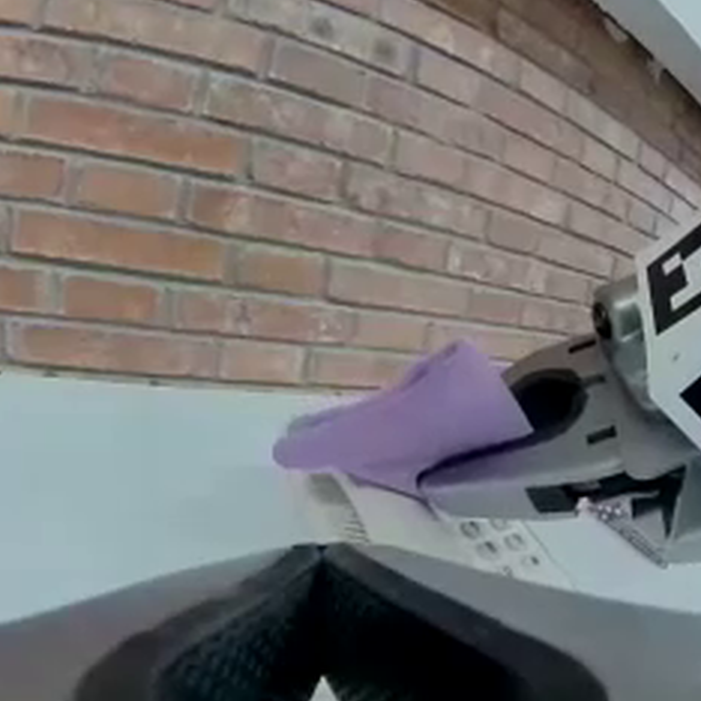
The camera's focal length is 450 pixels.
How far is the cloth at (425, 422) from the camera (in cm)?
21.8
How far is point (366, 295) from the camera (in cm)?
59.6
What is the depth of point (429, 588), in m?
0.080
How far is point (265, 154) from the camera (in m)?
0.495
